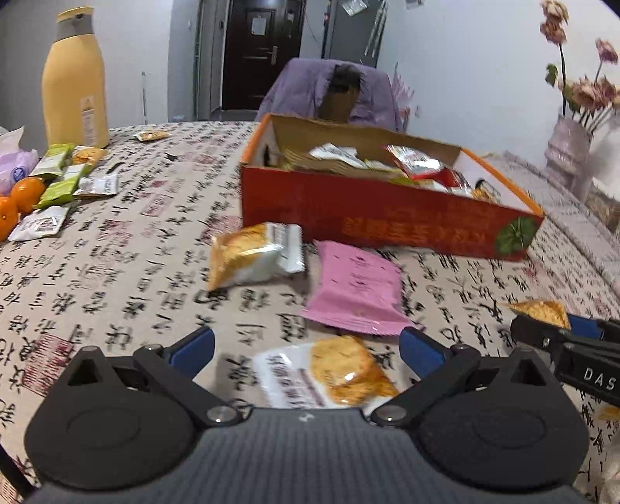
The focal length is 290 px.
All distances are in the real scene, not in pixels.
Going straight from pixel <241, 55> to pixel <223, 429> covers 483 centimeters.
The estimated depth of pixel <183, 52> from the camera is 218 centimeters.
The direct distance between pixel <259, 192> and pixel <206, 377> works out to 14 centimeters.
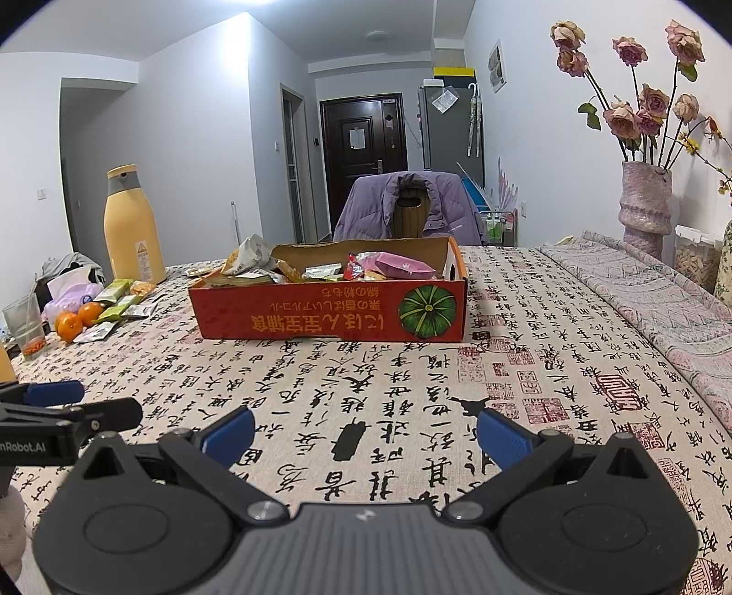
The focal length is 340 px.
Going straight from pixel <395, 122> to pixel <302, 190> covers 170 centimeters.
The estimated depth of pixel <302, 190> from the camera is 381 centimeters.
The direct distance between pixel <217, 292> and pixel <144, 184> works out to 336 centimeters.
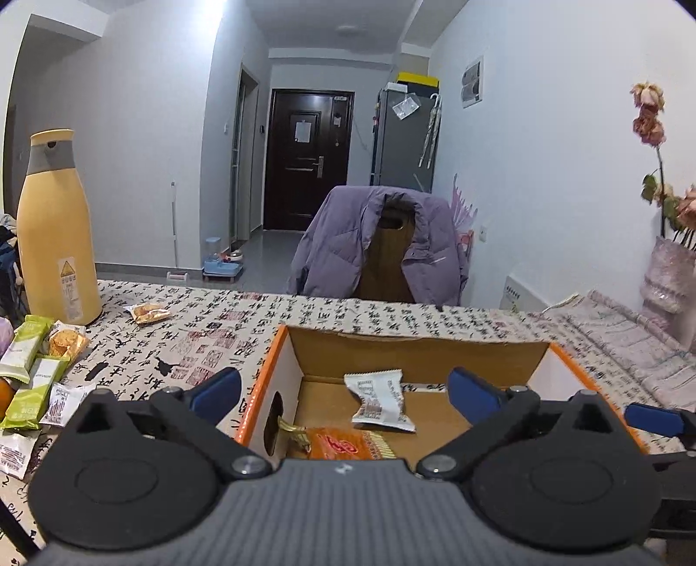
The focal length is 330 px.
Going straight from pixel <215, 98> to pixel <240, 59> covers 77 centimeters.
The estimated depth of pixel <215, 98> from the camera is 227 centimeters.
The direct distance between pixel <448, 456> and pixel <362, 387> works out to 28 centimeters.
